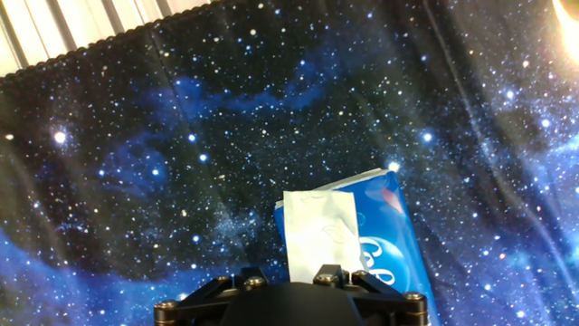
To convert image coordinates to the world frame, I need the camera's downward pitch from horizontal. 87 deg
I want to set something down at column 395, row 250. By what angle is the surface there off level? 4 deg
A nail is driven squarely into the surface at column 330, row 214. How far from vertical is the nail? 5 deg
